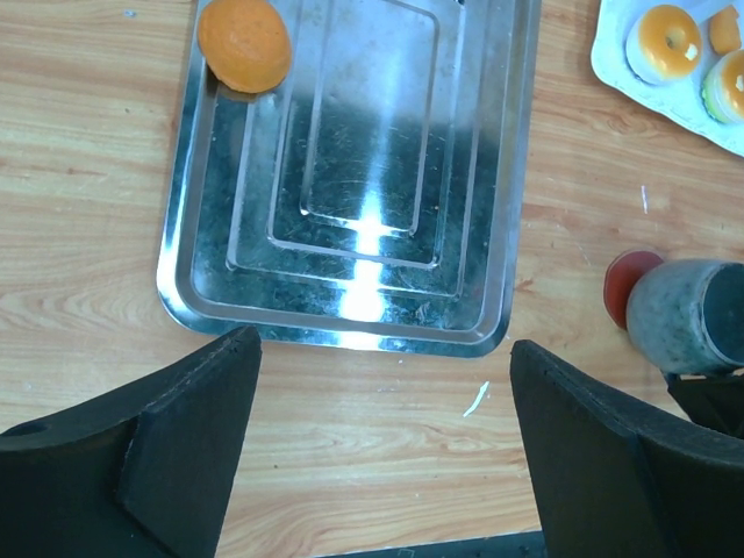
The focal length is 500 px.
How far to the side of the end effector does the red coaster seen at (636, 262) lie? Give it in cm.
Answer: 22.6 right
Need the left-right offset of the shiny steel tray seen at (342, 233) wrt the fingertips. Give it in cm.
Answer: 3.5 left
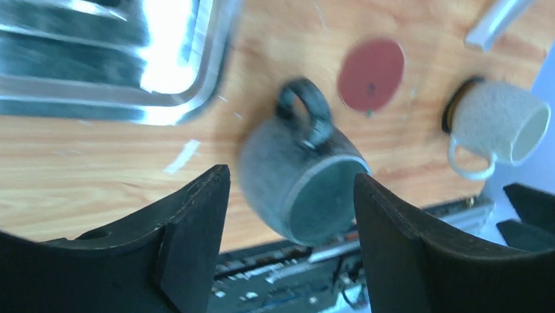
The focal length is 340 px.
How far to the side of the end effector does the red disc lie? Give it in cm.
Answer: 7.7 right
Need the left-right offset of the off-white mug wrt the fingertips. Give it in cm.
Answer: 23.1 right
